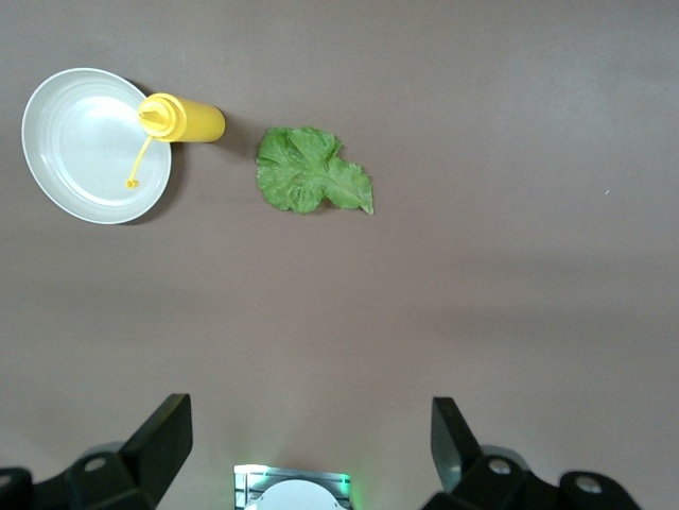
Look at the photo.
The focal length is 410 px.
Break down the path from the hand to the lettuce leaf located at (300,169) into its three gripper-frame parts. In centimetres, please. Just the number. Use signs: + is right and down and forward.
(-4.0, -13.0, +39.9)
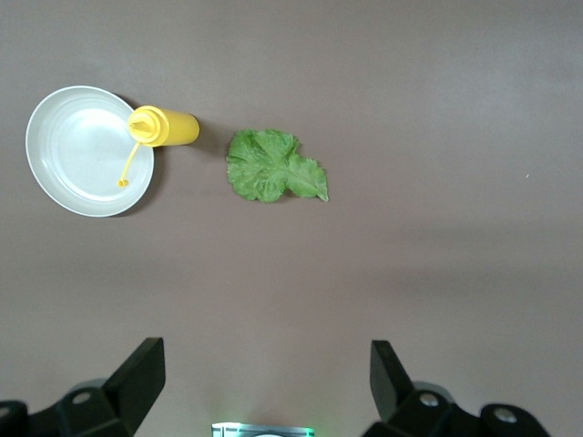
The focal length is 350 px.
Break down the path from the hand to the green lettuce leaf located at (266,166) into its three gripper-frame parts. In centimetres, please. Just the number. Positive means right and down and forward.
(-2.8, -9.8, +39.7)
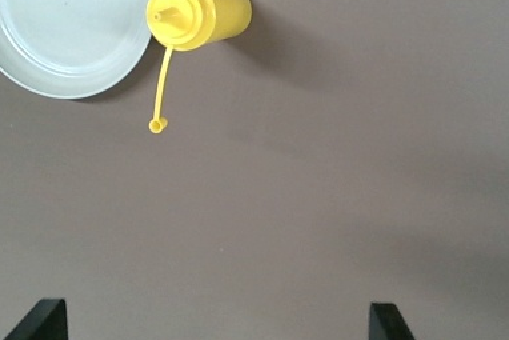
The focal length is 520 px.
Break down the path from the hand to the yellow squeeze bottle located at (192,14) into its three gripper-frame parts. In centimetres, please. Just the number. Count right and down and forward as positive.
(-2.9, -11.2, +18.3)
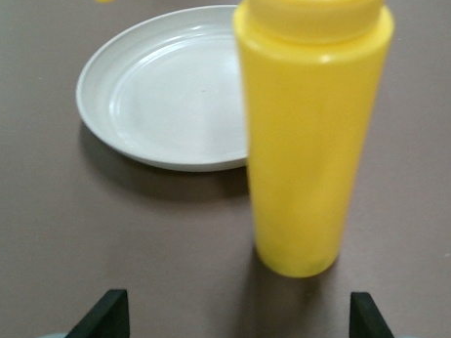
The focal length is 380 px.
Break down the path from the hand to the yellow squeeze bottle located at (314,23) into its three gripper-frame parts. In centimetres, please. Just the number. Count right and down and forward as positive.
(+2.2, -10.2, -6.0)
